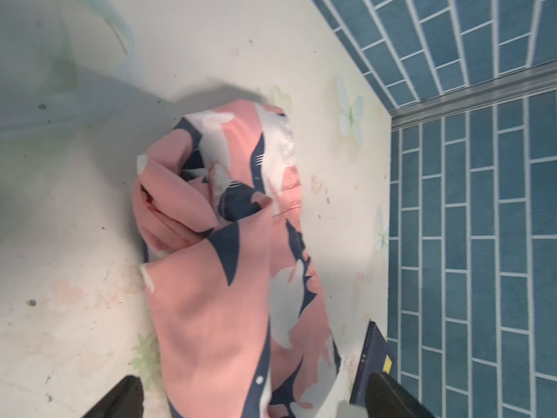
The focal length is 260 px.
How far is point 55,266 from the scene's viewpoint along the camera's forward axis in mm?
126

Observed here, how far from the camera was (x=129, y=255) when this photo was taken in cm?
15.4

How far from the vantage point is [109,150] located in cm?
14.8

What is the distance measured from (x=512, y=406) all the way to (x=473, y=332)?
11.9 centimetres

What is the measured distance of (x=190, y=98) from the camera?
0.19 m

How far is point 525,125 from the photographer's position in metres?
0.51

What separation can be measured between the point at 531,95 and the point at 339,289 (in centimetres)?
48.2

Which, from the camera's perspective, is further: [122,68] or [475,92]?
[475,92]

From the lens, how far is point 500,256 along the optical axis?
1.685ft

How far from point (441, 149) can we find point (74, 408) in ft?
2.21

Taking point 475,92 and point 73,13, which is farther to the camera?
point 475,92

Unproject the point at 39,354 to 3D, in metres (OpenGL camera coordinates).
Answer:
(-0.121, -0.069, -0.119)

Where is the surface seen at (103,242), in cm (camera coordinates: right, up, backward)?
(-10.3, -1.8, -14.4)

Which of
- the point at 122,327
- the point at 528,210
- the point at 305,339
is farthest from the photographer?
the point at 528,210

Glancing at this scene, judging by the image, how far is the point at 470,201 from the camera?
1.792 feet

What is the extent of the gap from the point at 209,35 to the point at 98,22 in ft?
0.28

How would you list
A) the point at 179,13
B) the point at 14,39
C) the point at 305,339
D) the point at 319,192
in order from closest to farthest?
the point at 14,39
the point at 179,13
the point at 305,339
the point at 319,192

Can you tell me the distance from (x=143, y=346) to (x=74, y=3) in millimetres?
190

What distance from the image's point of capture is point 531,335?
47.9 centimetres

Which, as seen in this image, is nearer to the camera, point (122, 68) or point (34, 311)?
point (34, 311)

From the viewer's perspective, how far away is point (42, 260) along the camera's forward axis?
0.401 feet

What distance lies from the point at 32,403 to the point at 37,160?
11.4 centimetres

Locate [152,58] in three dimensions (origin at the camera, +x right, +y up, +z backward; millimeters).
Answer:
(-84, 93, -171)
